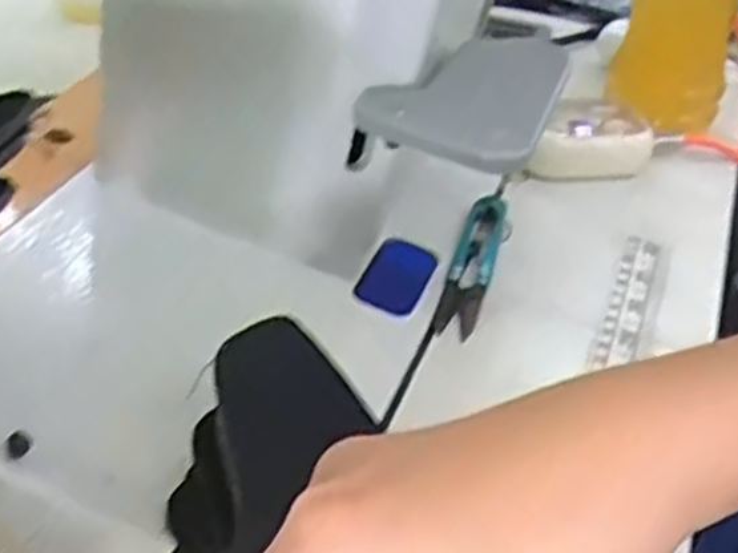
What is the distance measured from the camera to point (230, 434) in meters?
0.299

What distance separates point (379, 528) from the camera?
7.84 inches

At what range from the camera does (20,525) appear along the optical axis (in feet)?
0.972

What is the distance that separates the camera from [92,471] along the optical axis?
0.326 metres

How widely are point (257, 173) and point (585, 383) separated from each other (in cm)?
21.4

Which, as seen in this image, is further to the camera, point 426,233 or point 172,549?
point 426,233

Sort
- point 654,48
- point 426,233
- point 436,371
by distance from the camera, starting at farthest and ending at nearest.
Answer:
point 654,48
point 426,233
point 436,371

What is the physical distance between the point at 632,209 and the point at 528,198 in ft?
0.191

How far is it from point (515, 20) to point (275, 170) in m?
0.345

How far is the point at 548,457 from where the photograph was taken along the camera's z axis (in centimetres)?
21.2

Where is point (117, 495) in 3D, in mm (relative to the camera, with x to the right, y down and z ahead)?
(-83, 72, 318)

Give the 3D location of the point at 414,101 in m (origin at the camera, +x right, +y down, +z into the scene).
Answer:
(0.018, -0.068, 0.370)

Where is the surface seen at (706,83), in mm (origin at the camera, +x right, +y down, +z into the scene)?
(197, -113, 552)

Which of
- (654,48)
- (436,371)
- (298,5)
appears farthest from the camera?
(654,48)

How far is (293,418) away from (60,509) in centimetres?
8.0

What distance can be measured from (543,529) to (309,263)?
0.797ft

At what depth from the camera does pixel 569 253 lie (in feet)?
1.539

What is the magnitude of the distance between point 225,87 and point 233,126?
18 mm

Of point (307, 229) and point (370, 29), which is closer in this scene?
point (370, 29)

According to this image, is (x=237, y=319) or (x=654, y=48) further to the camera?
(x=654, y=48)

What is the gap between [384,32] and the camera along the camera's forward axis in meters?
0.355

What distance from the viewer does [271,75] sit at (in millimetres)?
374

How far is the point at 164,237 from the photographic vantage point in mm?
416
